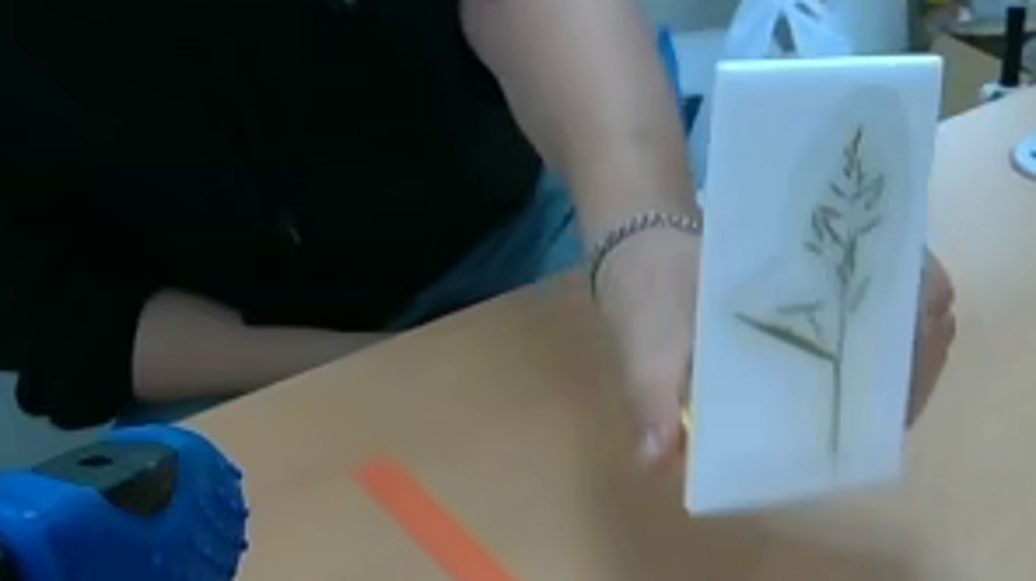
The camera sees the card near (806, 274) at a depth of 16.1 inches.
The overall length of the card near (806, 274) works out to 5.4 inches.
